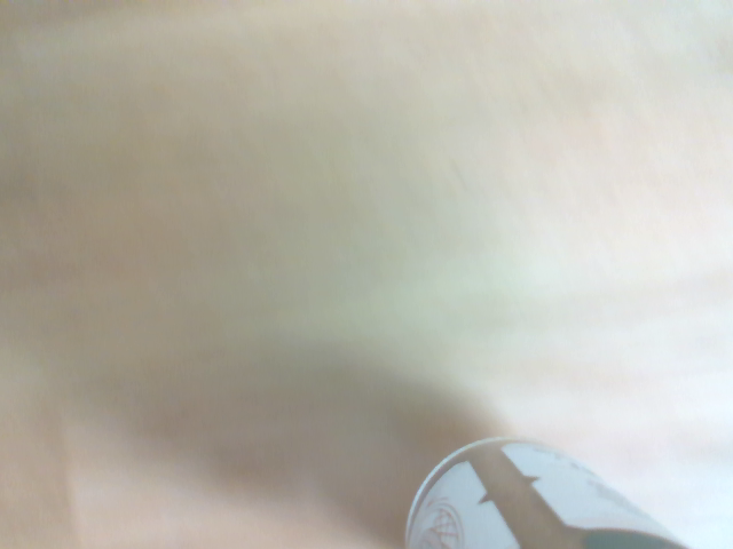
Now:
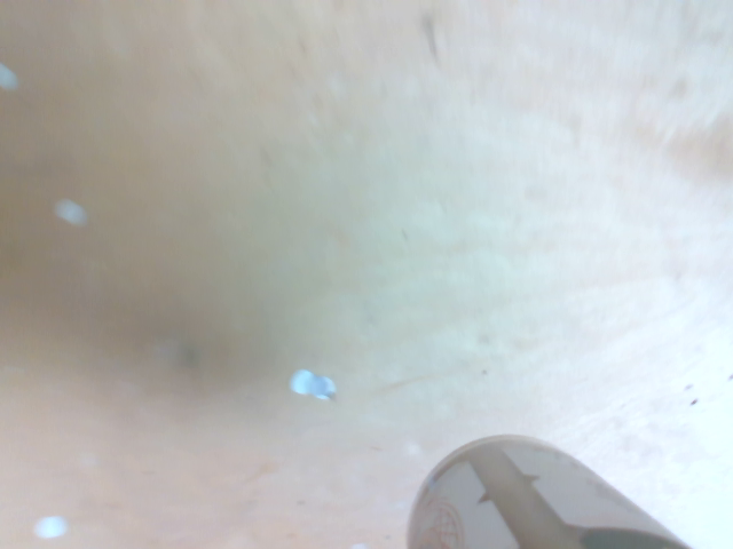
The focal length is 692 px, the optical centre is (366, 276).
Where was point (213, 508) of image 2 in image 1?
out of view
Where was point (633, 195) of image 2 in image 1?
out of view
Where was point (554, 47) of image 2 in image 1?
out of view
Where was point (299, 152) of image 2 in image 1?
out of view
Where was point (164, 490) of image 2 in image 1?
out of view
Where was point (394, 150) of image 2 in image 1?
out of view
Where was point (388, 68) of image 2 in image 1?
out of view
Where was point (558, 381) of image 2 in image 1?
out of view
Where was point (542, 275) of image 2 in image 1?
out of view
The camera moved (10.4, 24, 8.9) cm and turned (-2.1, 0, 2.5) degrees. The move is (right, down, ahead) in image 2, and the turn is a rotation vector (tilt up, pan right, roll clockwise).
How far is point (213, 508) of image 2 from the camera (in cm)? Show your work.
In image 1: out of view, so can't triangulate
Depth: about 23.8 cm
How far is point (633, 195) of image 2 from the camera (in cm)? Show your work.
In image 1: out of view, so can't triangulate
Depth: about 24.5 cm
